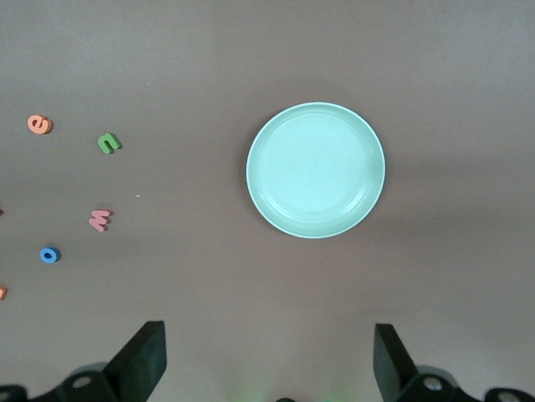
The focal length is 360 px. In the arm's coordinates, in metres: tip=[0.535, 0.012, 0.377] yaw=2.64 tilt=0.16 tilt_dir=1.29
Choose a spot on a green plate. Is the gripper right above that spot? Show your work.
Green plate: pixel (314, 171)
Where the gripper would land: (276, 174)
Gap right in the picture ~ 0.057 m
Gap up in the picture ~ 0.003 m
Picture right, in the arm's axes = (cos(yaw), sin(yaw)) = (cos(2.64), sin(2.64)) = (-0.877, 0.481)
Picture up, in the arm's axes = (-sin(yaw), cos(yaw)) = (-0.481, -0.877)
Move = gap right * picture right + gap up * picture up = 0.057 * (-0.877, 0.481) + 0.003 * (-0.481, -0.877) = (-0.051, 0.025) m
Goal = tip + move = (0.535, 0.012) + (-0.051, 0.025) = (0.484, 0.037) m
Distance to move = sqrt((-0.051)**2 + 0.025**2) = 0.057 m
Lined up (within 0.02 m)? 0.057 >= 0.02, so no
